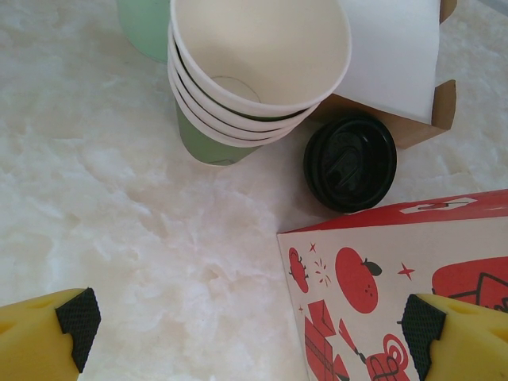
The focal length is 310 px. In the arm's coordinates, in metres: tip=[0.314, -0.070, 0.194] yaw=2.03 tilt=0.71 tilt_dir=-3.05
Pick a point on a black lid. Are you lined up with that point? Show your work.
Black lid: pixel (350, 162)
Spot straight below the gripper: (187, 274)
Error right in the picture ≈ 0.147 m
Error up in the picture ≈ 0.105 m
Picture right, in the arm's axes = (cos(yaw), sin(yaw)) = (cos(2.03), sin(2.03)) = (-0.443, 0.896)
Picture up, in the arm's axes = (-sin(yaw), cos(yaw)) = (-0.896, -0.443)
Move = error right × picture right + error up × picture up = 0.147 × (-0.443, 0.896) + 0.105 × (-0.896, -0.443) = (-0.159, 0.085) m
Goal = tip + move = (0.314, -0.070) + (-0.159, 0.085) = (0.155, 0.015) m
Distance to move = √((-0.159)² + 0.085²) = 0.180 m
Lined up (within 0.02 m)? 0.180 ≥ 0.02, so no
